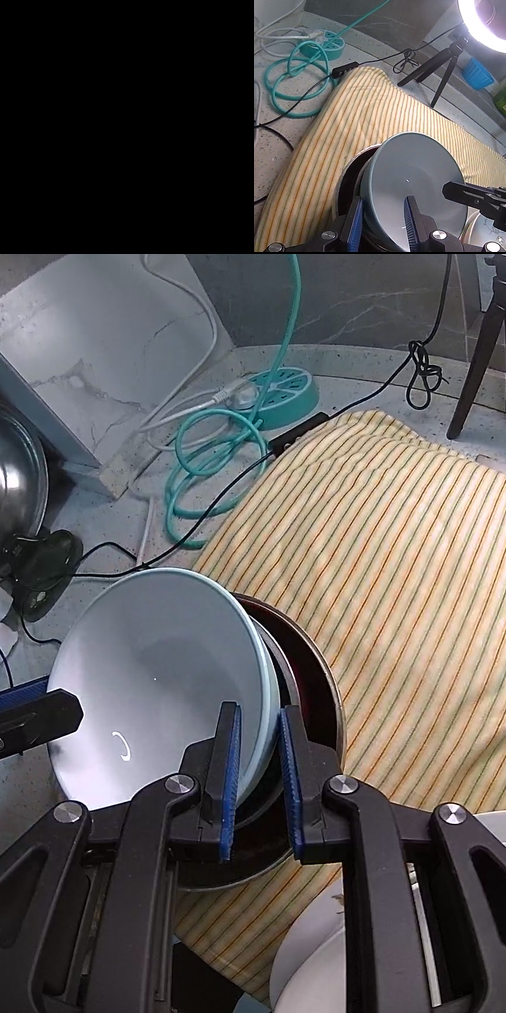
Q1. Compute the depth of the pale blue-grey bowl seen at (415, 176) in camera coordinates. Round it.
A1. approximately 16 cm

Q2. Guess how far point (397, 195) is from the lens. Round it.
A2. approximately 15 cm

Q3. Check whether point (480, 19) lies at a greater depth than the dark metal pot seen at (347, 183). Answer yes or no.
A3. yes

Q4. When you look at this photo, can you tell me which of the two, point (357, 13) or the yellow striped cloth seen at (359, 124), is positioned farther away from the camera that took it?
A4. point (357, 13)

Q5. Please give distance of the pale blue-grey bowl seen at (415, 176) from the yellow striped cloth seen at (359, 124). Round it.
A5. approximately 14 cm

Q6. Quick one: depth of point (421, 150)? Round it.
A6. approximately 17 cm

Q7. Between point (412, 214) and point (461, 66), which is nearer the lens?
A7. point (412, 214)

